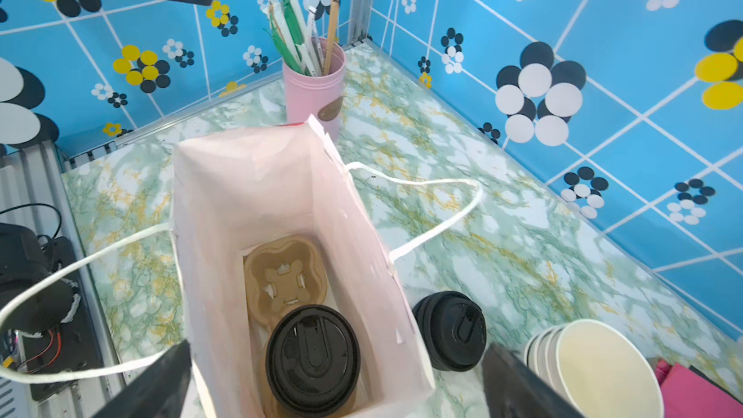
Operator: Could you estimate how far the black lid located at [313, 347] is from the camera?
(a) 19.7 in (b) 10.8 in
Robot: (b)
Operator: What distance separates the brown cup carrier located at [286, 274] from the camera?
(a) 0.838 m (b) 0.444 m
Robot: (b)
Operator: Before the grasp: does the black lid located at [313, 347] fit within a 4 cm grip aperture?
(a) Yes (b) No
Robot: (b)
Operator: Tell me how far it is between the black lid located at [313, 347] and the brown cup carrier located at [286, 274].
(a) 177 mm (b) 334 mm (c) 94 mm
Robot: (a)
